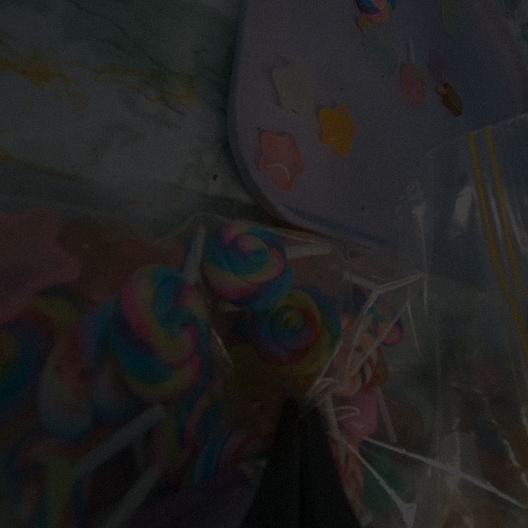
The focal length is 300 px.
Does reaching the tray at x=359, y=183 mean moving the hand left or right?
Looks like right.
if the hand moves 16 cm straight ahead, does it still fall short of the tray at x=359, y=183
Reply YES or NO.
NO.
